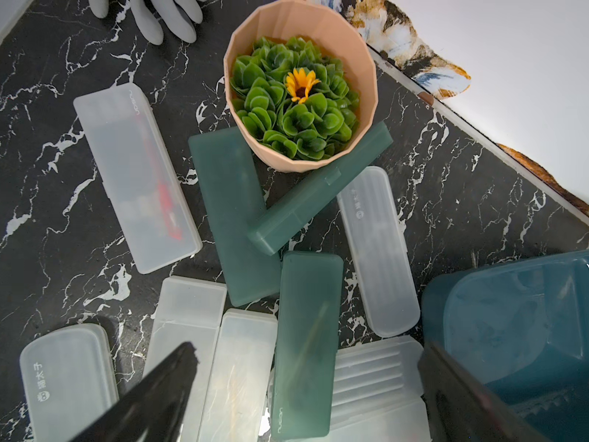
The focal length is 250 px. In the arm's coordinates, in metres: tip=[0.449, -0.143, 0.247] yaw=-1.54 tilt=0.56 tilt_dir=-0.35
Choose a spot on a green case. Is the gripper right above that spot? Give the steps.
Green case: at (311, 275)
Spot straight below the gripper: (271, 268)
Offset right in the image: about 0.041 m
Offset up in the image: about -0.002 m
Image right, in the arm's axes = (cos(yaw), sin(yaw)) = (cos(-1.54), sin(-1.54)) = (0.031, -1.000)
Image up, in the arm's axes = (-sin(yaw), cos(yaw)) = (1.000, 0.031)
Move = offset right * image right + offset up * image up = 0.041 * (0.031, -1.000) + (-0.002) * (1.000, 0.031) = (-0.001, -0.041) m
Target = tip + move = (0.449, -0.143) + (-0.001, -0.041) = (0.448, -0.184) m
Distance to move = sqrt((-0.001)^2 + (-0.041)^2) = 0.041 m
Lined up (within 0.02 m)? 0.041 >= 0.02, so no
